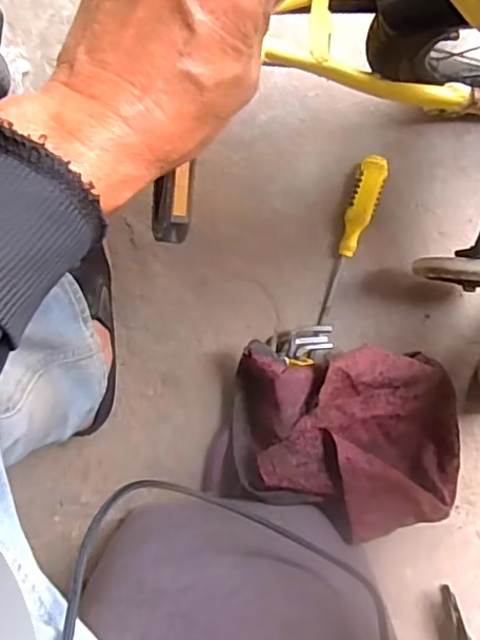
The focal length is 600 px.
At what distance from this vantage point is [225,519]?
0.61 metres

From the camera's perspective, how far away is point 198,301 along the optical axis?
0.68m

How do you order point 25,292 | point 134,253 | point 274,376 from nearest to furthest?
point 25,292
point 274,376
point 134,253

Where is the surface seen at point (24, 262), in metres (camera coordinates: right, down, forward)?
(-0.072, -0.019, 0.195)

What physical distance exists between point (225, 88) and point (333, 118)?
449 mm

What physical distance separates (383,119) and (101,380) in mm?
402

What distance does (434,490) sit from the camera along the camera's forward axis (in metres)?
0.65

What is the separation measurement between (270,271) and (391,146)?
0.19 meters

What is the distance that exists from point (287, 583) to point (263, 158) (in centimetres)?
41.9

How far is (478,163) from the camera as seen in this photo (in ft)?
2.13

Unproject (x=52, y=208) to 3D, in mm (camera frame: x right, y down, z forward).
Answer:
(-64, -38, 198)

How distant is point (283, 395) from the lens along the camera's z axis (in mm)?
621

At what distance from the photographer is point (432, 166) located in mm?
651

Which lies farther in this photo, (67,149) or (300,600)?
(300,600)

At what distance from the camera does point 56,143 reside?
0.20m

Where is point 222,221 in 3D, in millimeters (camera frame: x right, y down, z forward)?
(-20, -111, 669)

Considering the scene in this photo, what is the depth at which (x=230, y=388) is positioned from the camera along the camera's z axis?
2.304 feet

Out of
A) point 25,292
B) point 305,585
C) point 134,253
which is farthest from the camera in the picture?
point 134,253

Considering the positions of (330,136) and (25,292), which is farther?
(330,136)

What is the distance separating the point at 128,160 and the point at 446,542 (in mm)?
664

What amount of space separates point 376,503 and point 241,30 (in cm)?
51.3

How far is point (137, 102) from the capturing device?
209 mm

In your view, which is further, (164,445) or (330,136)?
(164,445)
